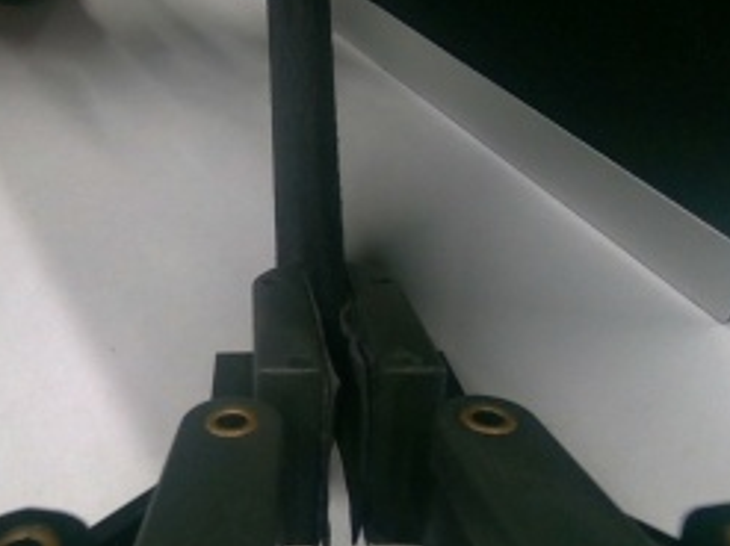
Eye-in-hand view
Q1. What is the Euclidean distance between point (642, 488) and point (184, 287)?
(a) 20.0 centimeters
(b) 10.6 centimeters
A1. b

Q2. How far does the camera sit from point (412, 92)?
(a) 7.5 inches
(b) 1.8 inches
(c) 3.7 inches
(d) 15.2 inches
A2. a

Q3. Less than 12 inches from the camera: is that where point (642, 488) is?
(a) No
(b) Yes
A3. b

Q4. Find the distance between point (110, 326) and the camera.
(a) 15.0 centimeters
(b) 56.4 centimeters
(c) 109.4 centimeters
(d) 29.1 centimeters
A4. a

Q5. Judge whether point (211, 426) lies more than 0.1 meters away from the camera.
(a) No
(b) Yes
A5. a

